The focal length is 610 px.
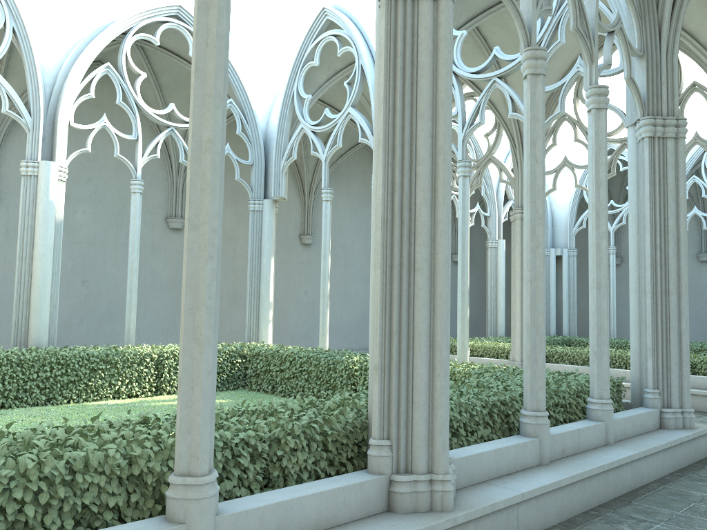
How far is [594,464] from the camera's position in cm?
530

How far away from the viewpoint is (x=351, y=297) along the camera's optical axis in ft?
69.7

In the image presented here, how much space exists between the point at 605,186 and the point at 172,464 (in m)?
5.09

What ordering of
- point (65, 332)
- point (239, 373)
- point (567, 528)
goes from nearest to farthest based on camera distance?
point (567, 528) < point (239, 373) < point (65, 332)

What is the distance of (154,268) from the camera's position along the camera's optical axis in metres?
16.3

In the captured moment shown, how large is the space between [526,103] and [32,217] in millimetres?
8493

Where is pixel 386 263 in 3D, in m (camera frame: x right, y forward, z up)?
(0.22, 4.11, 0.01)

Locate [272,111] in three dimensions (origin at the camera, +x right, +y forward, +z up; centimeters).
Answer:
(-193, 1460, 366)

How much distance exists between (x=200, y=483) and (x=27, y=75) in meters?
9.86

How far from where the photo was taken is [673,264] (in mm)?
7291

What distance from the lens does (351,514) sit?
3.73 metres

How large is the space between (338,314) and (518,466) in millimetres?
15873

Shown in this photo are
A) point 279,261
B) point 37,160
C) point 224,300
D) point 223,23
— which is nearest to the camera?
point 223,23

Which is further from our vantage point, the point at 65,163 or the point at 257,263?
the point at 257,263

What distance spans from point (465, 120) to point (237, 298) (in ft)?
33.8

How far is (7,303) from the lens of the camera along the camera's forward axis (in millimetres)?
13859

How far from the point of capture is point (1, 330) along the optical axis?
542 inches

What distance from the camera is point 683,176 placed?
7.37m

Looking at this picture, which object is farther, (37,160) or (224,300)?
(224,300)

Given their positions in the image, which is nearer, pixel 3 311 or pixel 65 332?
pixel 3 311

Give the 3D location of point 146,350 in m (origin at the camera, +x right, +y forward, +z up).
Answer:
(-3.57, 10.57, -1.48)

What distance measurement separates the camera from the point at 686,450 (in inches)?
269

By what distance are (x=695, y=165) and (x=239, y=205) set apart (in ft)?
48.5
